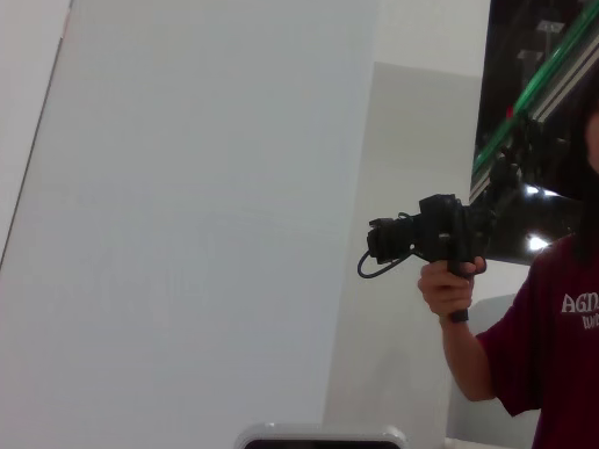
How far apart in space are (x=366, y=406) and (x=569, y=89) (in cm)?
345.4

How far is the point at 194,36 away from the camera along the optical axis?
890 millimetres

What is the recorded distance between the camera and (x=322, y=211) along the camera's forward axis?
0.845m

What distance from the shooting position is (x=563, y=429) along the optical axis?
3.462ft

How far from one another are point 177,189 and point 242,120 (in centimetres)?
11.8

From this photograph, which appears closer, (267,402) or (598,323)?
(267,402)

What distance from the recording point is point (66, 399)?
778 mm

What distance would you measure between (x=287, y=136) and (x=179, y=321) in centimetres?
25.8

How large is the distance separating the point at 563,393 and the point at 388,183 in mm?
915

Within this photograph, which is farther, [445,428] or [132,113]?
[445,428]

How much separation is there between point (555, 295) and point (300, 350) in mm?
551

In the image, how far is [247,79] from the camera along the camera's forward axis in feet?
2.885

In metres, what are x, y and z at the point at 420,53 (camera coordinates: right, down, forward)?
(0.339, -0.478, 1.994)

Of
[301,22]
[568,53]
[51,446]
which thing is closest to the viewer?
[51,446]

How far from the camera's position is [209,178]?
84.7cm

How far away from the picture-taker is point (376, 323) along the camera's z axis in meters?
1.889

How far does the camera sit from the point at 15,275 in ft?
2.645

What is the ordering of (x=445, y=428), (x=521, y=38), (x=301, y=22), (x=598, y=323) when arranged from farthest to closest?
(x=521, y=38) > (x=445, y=428) > (x=598, y=323) > (x=301, y=22)

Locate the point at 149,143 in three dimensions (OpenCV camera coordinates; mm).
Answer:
(-181, -98, 852)

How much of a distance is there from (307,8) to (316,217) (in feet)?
0.904

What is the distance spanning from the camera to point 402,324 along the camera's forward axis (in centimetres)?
188.9

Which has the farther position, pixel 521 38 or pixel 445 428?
pixel 521 38

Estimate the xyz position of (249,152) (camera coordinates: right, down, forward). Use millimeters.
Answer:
(-61, -88, 857)
